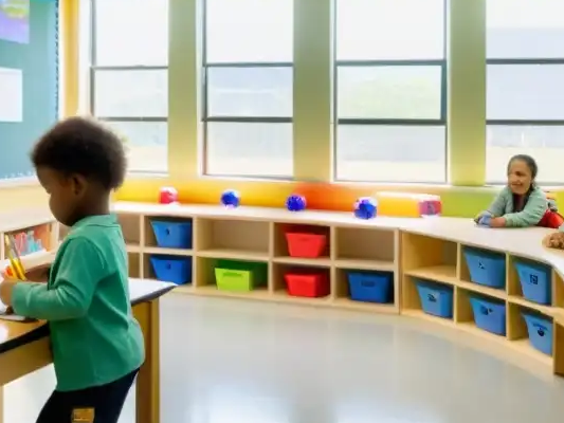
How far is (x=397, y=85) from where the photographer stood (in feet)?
18.7

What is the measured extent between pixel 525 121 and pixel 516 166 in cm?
75

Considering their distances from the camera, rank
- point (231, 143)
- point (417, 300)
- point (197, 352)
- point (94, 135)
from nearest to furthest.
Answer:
point (94, 135) → point (197, 352) → point (417, 300) → point (231, 143)

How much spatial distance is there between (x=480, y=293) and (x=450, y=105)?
1535 millimetres

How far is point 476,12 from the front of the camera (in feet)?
17.6

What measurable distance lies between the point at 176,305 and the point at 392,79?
236 centimetres

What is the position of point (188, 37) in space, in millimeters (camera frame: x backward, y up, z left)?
(-6145, 1449, 770)

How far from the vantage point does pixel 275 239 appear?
5.66 meters

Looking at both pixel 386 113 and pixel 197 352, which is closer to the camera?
pixel 197 352

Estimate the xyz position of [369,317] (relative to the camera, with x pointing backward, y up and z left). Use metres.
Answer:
(-5.10, -0.73, -0.61)

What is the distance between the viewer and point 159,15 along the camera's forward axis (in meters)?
6.38

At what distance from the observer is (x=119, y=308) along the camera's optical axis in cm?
201

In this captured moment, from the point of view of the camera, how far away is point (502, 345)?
4.45 m

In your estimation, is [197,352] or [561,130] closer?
[197,352]

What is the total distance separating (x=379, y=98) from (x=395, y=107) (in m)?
0.14

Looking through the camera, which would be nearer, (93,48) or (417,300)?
(417,300)

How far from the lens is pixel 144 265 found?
5998 millimetres

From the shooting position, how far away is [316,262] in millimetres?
5448

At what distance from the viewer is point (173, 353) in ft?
13.9

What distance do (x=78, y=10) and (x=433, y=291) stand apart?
3.86 meters

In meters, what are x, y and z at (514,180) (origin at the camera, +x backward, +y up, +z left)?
(-4.87, 0.21, -1.55)

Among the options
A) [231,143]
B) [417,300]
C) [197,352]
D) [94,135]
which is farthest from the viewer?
[231,143]

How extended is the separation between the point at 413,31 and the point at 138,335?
418cm
